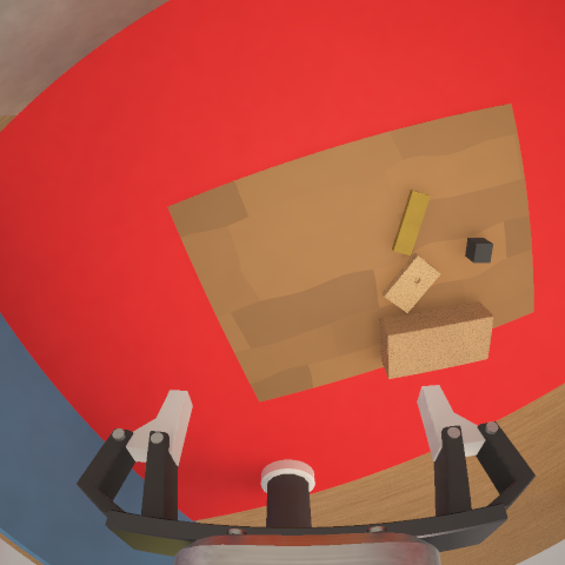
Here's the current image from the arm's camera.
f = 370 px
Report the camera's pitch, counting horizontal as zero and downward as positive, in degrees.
67 degrees
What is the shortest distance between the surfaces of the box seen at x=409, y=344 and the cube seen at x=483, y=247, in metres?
0.06 metres
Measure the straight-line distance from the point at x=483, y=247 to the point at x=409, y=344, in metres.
0.14 metres
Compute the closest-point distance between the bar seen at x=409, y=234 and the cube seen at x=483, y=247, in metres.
0.07 metres
